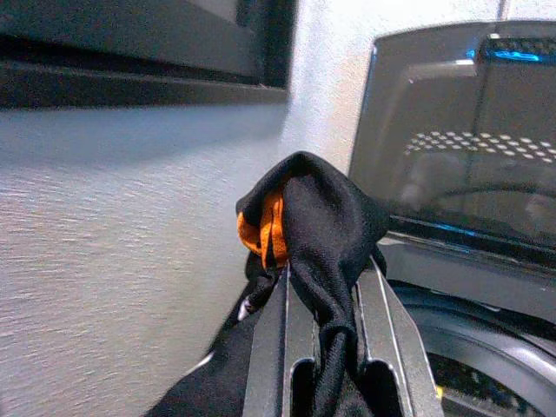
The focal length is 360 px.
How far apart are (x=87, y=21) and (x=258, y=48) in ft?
1.182

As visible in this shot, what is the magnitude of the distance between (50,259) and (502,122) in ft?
1.806

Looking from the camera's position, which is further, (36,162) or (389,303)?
(36,162)

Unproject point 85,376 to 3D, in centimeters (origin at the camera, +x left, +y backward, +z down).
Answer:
(18.7, -33.7, 16.2)

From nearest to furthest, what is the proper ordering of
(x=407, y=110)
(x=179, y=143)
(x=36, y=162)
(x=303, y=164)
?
(x=303, y=164) → (x=36, y=162) → (x=179, y=143) → (x=407, y=110)

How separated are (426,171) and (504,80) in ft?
0.503

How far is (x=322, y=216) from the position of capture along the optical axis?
0.307 ft

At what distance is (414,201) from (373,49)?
23.2 centimetres

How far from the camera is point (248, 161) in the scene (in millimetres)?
605

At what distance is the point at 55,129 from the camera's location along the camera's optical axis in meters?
0.261

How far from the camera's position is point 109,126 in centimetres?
30.6

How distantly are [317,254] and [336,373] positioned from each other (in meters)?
0.027

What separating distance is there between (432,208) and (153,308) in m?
0.417

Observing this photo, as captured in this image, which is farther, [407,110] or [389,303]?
[407,110]

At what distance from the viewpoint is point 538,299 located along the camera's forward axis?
0.478 metres

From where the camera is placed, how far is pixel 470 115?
1.616 feet

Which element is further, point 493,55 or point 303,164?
point 493,55

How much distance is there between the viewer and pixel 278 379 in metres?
0.065

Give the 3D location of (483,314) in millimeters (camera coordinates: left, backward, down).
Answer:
(-304, -529, 160)

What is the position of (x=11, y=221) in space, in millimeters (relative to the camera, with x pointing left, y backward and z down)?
(189, -247, 10)

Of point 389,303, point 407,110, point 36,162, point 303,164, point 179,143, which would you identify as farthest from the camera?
point 407,110

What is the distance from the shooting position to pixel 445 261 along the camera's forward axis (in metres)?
0.495

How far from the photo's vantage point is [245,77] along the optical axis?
566 millimetres
